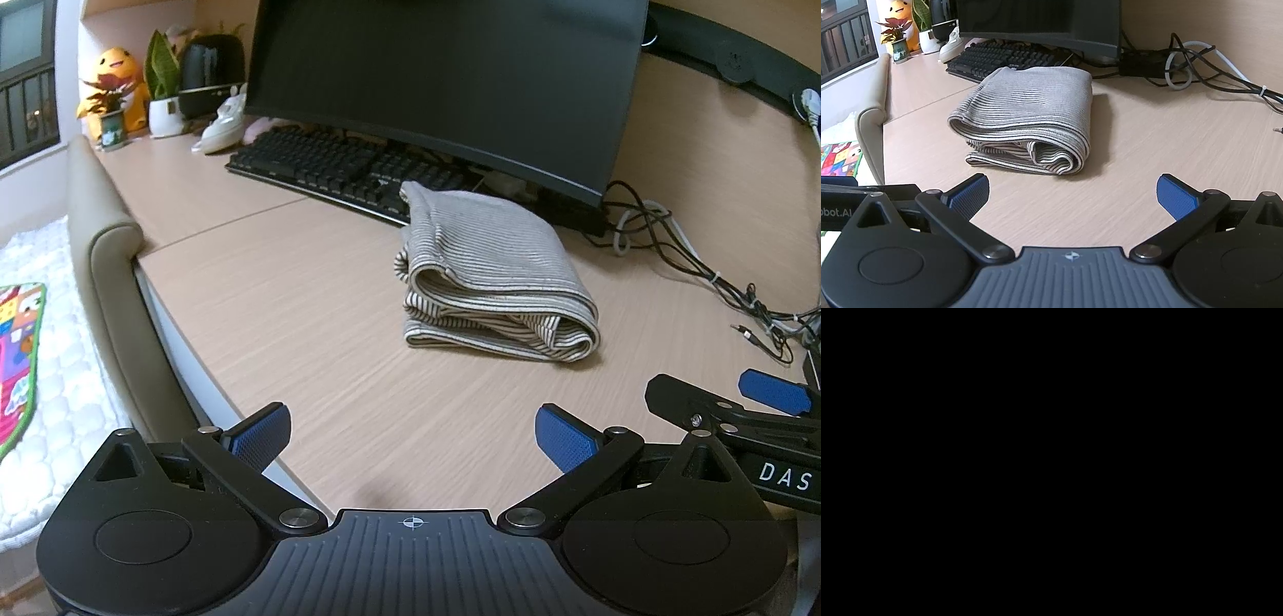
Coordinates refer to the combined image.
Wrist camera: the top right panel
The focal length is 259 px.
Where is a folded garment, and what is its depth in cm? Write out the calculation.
Pixel: (1031, 116)
Endpoints: (950, 115), (1090, 122)
Apparent size = sqrt((1090 - 950)^2 + (122 - 115)^2) = 140 px
Actual size: about 15.9 cm
Depth = focal length * actual size / apparent size = 259 * 15.9 / 140 = 29.4 cm
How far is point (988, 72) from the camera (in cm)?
55.3
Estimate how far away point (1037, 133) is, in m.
0.253
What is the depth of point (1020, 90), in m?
0.322
